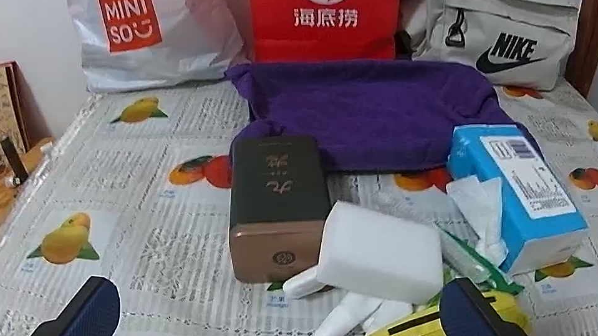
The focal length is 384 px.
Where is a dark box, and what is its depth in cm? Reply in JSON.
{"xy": [278, 206], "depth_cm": 29.1}
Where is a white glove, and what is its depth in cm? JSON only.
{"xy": [350, 319], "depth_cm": 25.7}
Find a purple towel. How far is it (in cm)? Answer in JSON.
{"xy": [369, 112], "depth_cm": 49.7}
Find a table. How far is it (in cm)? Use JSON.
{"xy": [175, 237], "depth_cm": 34.7}
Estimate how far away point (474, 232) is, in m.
0.346
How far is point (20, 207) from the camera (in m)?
0.377
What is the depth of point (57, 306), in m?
0.282
